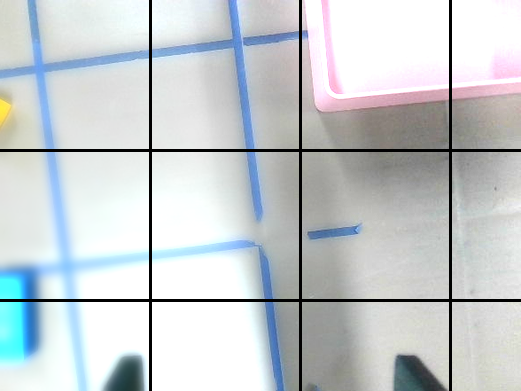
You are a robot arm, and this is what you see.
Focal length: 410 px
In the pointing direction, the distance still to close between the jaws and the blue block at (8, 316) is 11.8 inches.
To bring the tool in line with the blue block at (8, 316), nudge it left.
